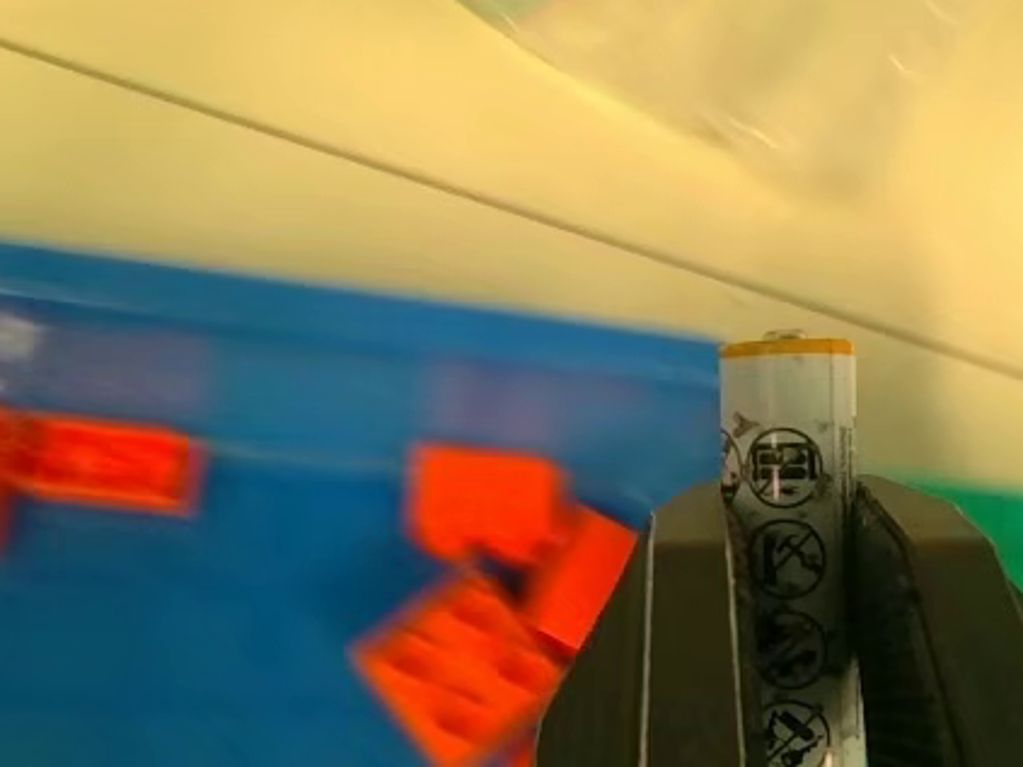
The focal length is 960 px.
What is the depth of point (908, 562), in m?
0.077
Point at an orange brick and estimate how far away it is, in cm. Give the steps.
Position in the image: (463, 673)
Endpoints: (409, 605), (516, 737)
Span in the image = √((516 - 409)² + (737 - 605)²) = 170 px
True span ≈ 3.8 cm
Distance from the camera = focal length · true span / span in the image = 960 · 3.8 / 170 = 21.5 cm
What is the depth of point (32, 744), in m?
0.188
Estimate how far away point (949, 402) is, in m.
0.312
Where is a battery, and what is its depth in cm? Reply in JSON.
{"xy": [789, 383], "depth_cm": 9.1}
